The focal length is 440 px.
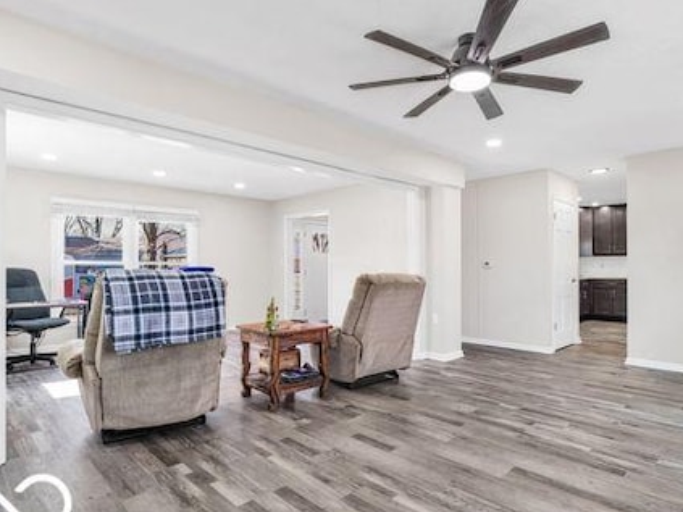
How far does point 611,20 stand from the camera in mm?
2207

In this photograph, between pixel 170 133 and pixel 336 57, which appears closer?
pixel 336 57

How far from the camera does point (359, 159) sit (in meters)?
4.19

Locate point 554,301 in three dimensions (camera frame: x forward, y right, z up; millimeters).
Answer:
(5596, 2875, -606)

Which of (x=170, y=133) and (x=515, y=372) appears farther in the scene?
(x=515, y=372)

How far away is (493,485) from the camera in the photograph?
2.17 m

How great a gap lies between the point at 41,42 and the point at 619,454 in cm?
403

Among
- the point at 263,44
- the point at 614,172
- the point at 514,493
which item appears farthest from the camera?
the point at 614,172

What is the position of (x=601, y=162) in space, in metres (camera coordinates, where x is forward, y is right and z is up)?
(5.12, 3.22, 1.15)

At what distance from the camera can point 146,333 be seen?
279 centimetres

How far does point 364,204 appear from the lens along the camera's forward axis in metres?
6.88

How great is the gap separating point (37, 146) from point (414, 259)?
14.4 ft

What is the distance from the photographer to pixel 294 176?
21.2 feet

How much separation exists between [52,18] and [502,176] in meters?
5.19

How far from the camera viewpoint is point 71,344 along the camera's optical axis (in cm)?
330

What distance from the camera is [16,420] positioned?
341cm

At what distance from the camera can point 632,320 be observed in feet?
15.4

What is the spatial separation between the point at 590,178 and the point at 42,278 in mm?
7792

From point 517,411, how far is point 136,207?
20.4 feet

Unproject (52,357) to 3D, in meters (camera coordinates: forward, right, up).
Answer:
(5.38, -3.26, -1.17)

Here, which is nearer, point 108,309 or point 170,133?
point 108,309

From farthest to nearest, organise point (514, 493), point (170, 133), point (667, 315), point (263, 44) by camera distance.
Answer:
point (667, 315)
point (170, 133)
point (263, 44)
point (514, 493)

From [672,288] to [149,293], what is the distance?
4.99m
